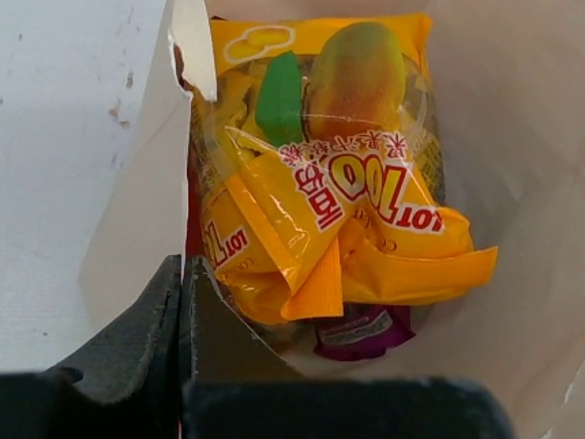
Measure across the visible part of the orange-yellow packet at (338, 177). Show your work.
Physical span ≈ 13.0 cm
Endpoints: (317, 19), (356, 301)
Span in pixels = √((356 - 317)² + (301 - 19)²) = 285 px
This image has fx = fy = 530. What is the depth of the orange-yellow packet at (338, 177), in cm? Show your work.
Depth = focal length · physical span / span in pixels = 530 · 13.0 / 285 = 24.2 cm
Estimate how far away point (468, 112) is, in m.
0.314
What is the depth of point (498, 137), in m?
0.300
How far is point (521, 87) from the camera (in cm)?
27.9
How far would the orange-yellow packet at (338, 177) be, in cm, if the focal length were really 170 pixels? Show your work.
Depth = focal length · physical span / span in pixels = 170 · 13.0 / 285 = 7.8 cm
